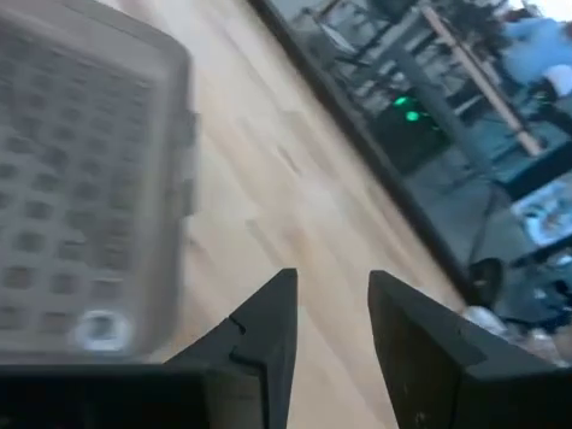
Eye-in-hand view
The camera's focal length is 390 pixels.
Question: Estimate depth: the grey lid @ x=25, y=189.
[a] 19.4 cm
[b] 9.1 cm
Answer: a

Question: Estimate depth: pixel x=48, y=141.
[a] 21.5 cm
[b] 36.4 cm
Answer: a

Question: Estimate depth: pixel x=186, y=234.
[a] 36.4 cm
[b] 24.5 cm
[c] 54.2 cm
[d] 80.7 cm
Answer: b

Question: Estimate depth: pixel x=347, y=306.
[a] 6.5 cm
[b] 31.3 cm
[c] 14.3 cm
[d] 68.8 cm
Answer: b

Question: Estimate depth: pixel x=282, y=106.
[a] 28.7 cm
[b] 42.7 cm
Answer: b

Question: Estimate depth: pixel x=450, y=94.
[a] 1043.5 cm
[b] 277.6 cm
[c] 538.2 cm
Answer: b

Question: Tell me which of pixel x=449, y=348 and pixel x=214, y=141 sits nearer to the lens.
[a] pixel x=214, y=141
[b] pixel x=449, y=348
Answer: b

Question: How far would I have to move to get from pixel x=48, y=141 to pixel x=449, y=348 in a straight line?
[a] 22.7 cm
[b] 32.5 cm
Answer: a

